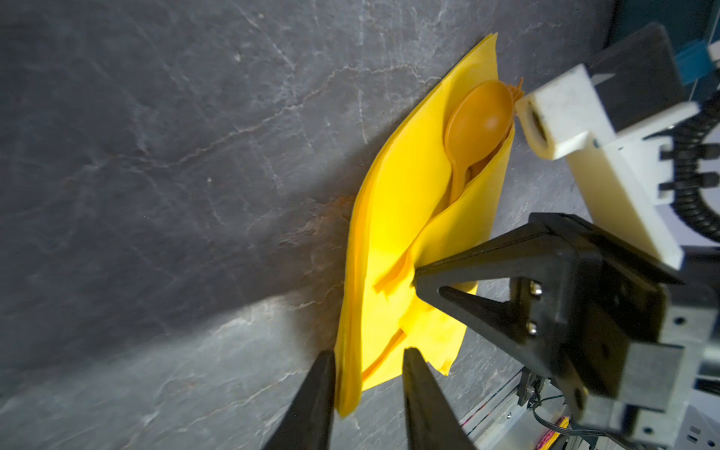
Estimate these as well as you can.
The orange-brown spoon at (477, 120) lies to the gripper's right.
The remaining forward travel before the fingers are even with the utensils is 0.049 m.
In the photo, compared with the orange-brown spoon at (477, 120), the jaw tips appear lower.
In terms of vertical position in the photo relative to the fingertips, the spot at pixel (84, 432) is further down.
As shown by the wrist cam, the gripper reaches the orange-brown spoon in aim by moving up.
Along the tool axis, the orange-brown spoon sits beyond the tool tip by 0.089 m.
